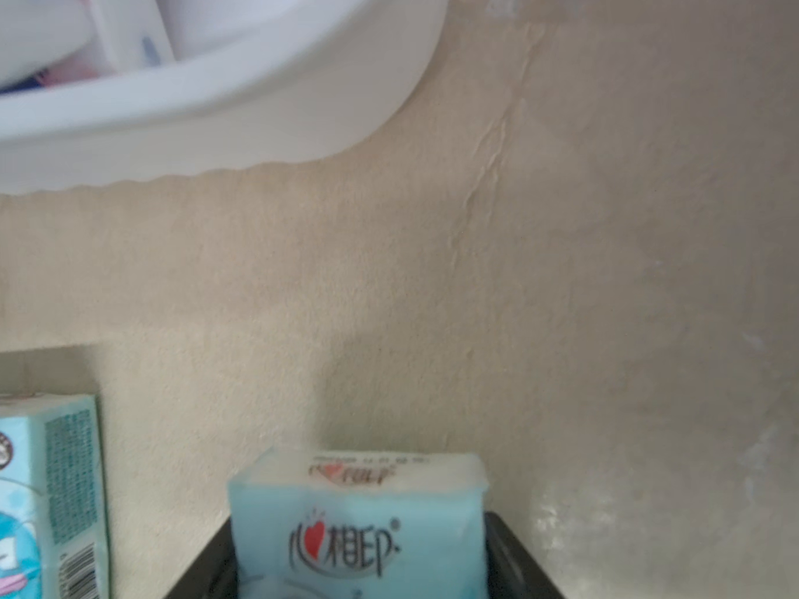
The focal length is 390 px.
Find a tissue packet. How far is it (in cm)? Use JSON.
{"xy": [358, 567], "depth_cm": 7.4}
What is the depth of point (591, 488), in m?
0.108
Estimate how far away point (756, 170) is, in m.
0.097
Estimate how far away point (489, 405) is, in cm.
11.2
